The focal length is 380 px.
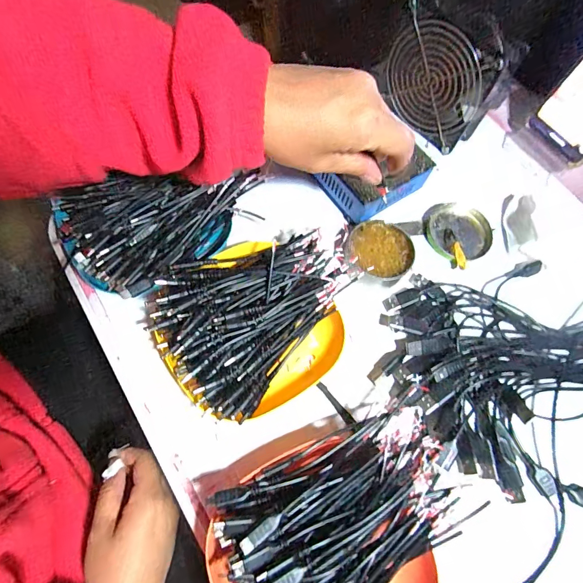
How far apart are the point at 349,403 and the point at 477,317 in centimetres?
14.6

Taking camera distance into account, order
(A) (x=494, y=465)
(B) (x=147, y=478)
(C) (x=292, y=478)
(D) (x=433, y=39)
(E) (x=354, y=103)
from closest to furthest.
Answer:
(E) (x=354, y=103) → (C) (x=292, y=478) → (A) (x=494, y=465) → (B) (x=147, y=478) → (D) (x=433, y=39)

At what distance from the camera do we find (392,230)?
378mm

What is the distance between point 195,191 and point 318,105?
6.21 inches

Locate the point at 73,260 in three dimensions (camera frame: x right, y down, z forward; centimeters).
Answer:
(-18.5, -2.6, 32.7)

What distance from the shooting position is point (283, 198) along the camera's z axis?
15.91 inches

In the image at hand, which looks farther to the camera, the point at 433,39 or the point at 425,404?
the point at 433,39

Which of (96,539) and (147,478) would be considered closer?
(96,539)

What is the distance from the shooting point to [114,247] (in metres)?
0.324

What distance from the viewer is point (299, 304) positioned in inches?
12.39

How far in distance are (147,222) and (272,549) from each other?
269mm

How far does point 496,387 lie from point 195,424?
25.1 cm

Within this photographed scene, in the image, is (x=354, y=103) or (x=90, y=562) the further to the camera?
(x=90, y=562)

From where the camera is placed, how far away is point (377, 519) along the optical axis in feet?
0.833

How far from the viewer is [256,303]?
308 millimetres

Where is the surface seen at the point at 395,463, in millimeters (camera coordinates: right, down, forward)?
(72, 120, 268)

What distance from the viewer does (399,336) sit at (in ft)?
1.162

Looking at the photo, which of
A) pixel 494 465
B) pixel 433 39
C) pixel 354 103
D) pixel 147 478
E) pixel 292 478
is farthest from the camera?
pixel 433 39

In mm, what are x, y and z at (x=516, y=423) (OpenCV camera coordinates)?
(190, 112, 325)

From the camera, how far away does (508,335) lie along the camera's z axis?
1.138 ft

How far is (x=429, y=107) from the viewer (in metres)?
0.427

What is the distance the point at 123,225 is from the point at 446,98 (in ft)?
1.148

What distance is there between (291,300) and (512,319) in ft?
0.683
